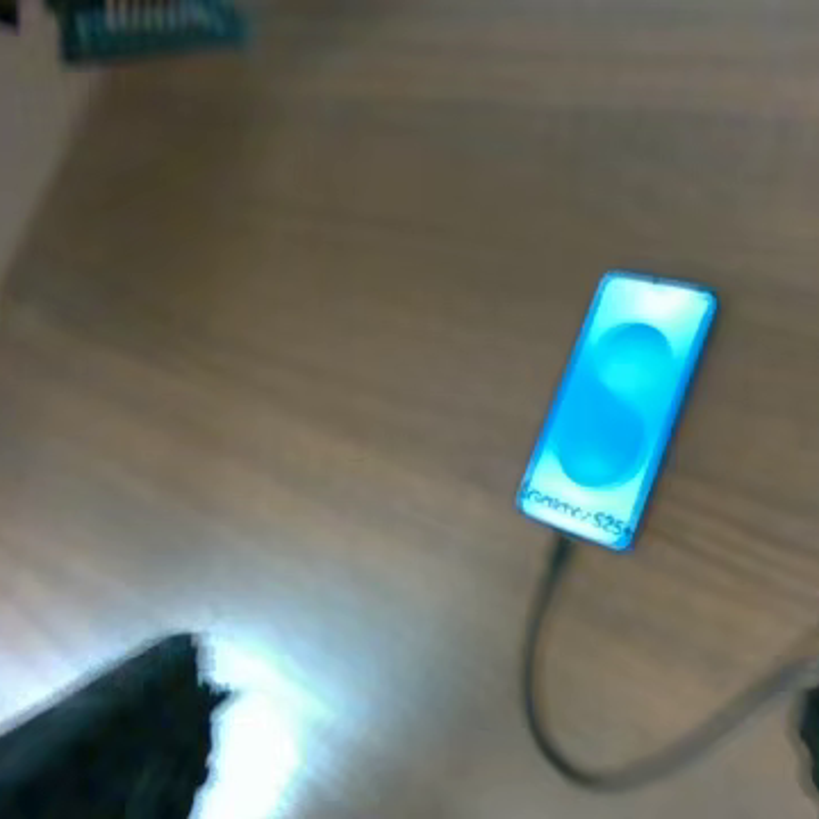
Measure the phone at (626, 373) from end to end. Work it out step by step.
True span ≈ 16.0 cm
Edges: (568, 533), (661, 279)
Span in the image = √((661 - 568)² + (533 - 279)²) = 270 px
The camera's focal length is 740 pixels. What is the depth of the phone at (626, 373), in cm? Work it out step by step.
Distance from the camera = focal length × true span / span in the image = 740 × 16.0 / 270 = 43.9 cm
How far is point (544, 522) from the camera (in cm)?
43.5
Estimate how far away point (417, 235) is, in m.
0.553
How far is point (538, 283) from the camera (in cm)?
49.2
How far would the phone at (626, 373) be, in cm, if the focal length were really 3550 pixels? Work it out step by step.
Distance from the camera = focal length × true span / span in the image = 3550 × 16.0 / 270 = 210.4 cm
